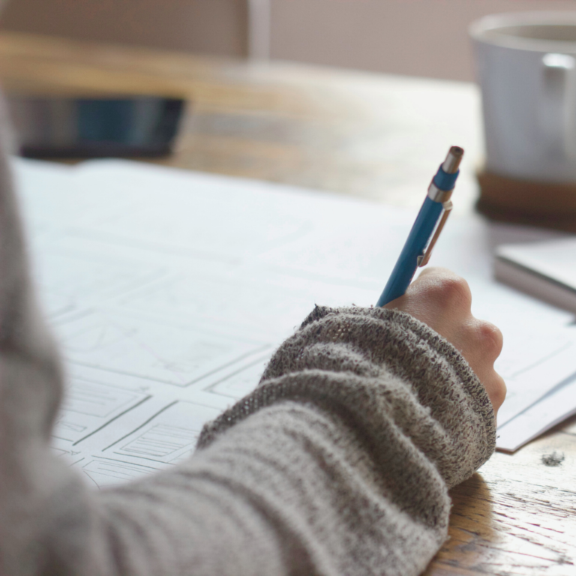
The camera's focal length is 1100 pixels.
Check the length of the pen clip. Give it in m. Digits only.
0.033
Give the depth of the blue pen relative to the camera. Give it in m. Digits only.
0.510
